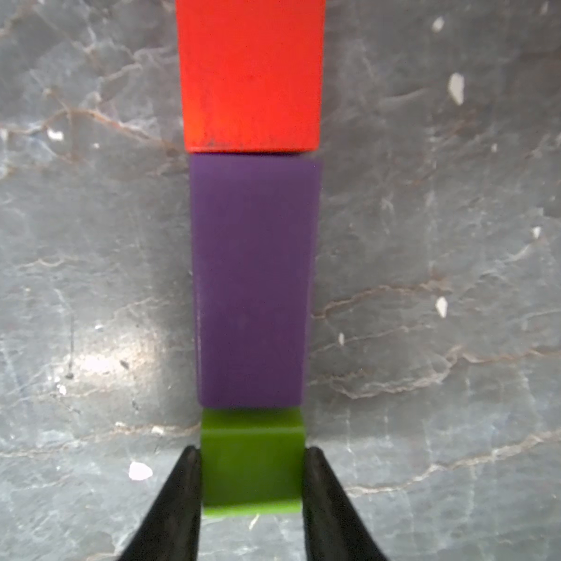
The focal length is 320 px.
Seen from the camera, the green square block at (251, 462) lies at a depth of 0.086 m.
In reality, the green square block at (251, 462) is 0.028 m wide.
